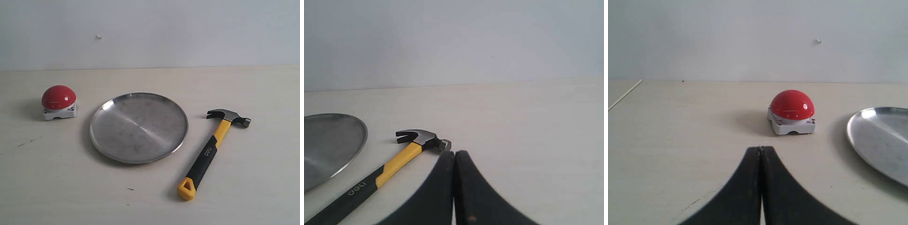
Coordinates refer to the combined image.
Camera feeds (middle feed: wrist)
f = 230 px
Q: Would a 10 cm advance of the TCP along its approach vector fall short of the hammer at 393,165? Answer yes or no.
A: yes
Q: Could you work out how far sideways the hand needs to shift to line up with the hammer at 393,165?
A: Just about 9.6 cm to the left.
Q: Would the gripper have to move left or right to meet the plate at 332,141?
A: For the plate at 332,141, it's left.
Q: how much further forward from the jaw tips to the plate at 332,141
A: About 31.3 cm, forward only.
